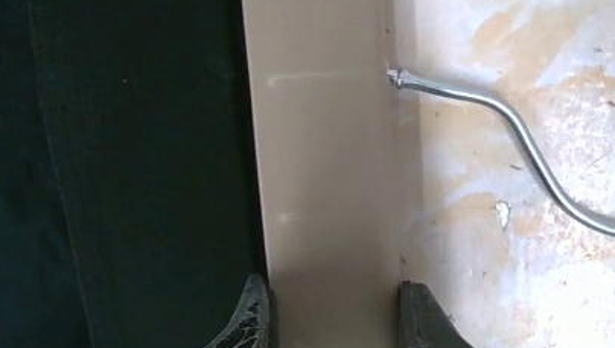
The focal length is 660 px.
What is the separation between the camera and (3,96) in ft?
0.518

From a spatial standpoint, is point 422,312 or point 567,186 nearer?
point 422,312

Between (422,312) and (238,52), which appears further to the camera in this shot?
(238,52)

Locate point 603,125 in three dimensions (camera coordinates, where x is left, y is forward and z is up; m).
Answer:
(-0.064, 0.137, 0.011)

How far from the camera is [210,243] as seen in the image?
0.154 meters

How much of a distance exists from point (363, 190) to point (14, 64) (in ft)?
0.279

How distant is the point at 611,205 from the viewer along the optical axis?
0.139 m

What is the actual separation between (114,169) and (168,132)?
16mm

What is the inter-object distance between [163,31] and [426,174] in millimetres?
66

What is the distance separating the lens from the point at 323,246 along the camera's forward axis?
0.444 ft

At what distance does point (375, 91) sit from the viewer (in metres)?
0.133

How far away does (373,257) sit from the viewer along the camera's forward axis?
0.445 feet

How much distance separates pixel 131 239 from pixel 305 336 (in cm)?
4.9

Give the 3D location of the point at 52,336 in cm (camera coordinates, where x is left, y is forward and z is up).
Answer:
(6.1, 16.4, -4.0)

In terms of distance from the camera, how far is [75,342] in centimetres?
16.3

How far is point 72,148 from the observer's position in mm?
157

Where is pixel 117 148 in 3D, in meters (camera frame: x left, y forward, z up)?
(0.042, 0.155, 0.006)

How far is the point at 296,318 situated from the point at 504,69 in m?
0.069

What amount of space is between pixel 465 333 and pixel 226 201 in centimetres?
6.3

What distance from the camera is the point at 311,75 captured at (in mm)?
132
